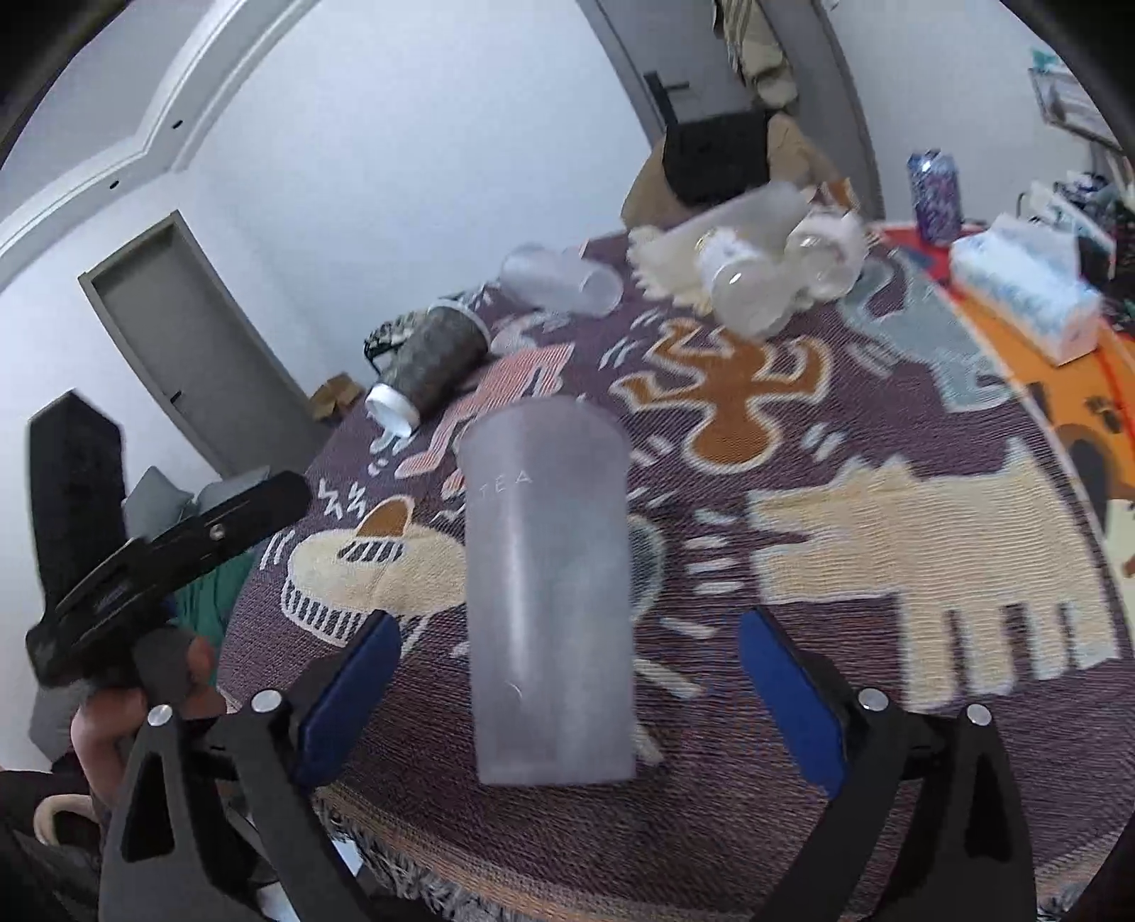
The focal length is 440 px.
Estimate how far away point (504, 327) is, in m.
0.536
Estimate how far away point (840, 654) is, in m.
0.140
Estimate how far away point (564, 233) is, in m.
1.629
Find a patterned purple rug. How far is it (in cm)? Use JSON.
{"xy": [853, 475], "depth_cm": 19.0}
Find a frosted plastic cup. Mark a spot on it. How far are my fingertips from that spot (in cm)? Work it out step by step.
Where the fingertips would meet: pixel (570, 606), depth ≈ 12.9 cm
Frosted plastic cup: pixel (541, 465), depth ≈ 17.4 cm
Forward = object depth − fingertip depth = 17.4 − 12.9 = 4.5 cm
Right of the fingertips ≈ -1.1 cm
Down from the fingertips ≈ -4.5 cm
Total distance = √(forward² + right² + down²) = √(4.5² + (-1.1)² + (-4.5)²) = 6.5 cm
